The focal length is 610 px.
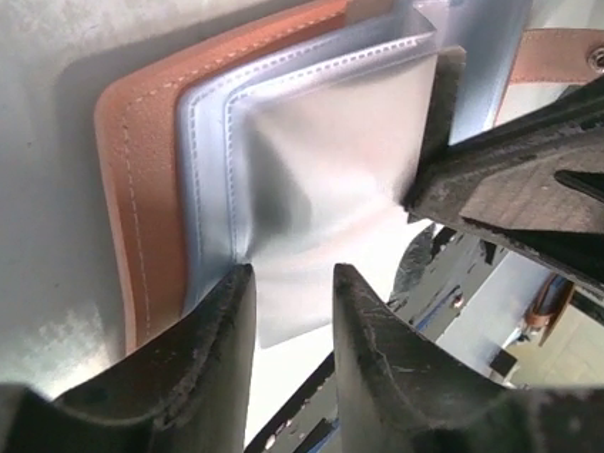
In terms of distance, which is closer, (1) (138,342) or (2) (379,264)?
(1) (138,342)

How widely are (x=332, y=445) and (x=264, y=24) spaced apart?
27.2 cm

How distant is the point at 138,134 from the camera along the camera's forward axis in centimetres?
10.0

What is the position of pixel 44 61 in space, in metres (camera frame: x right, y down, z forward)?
(-0.036, -0.023, 0.083)

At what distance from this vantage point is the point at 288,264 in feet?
0.528

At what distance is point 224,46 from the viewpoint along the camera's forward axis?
0.341 feet

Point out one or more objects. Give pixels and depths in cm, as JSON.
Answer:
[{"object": "thin pale sheet", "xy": [324, 164], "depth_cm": 14.2}]

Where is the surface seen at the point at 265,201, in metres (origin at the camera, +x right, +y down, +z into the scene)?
(-0.008, -0.006, 0.136)

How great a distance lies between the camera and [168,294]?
129 mm

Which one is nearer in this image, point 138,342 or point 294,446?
point 138,342

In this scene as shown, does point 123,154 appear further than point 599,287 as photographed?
No

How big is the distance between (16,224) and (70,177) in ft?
0.036

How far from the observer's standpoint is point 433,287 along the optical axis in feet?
1.050

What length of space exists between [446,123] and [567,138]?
3.2 cm

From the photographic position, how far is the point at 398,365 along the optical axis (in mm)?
85

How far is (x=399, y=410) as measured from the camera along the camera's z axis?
0.064 m

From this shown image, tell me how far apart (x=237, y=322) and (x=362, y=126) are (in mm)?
60

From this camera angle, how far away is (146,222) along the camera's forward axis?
0.365 feet
